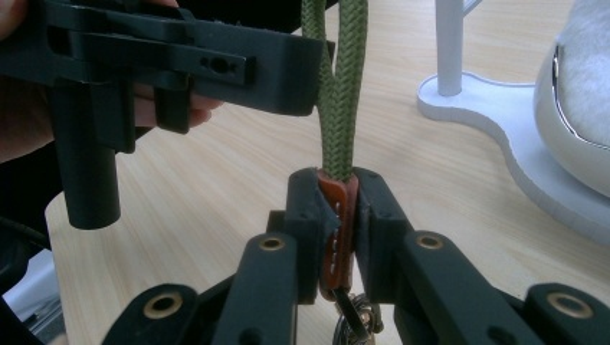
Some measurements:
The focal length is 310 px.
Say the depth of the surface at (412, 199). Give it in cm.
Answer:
About 23.7 cm.
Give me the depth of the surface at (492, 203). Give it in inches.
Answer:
Somewhere near 8.4 in.
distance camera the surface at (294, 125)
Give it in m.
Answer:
0.352 m.
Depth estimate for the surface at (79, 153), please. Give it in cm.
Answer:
The camera is 16.9 cm from the surface at (79, 153).
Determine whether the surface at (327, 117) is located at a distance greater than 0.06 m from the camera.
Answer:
yep
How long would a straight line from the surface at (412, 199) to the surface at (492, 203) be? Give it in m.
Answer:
Best guess: 0.053 m.
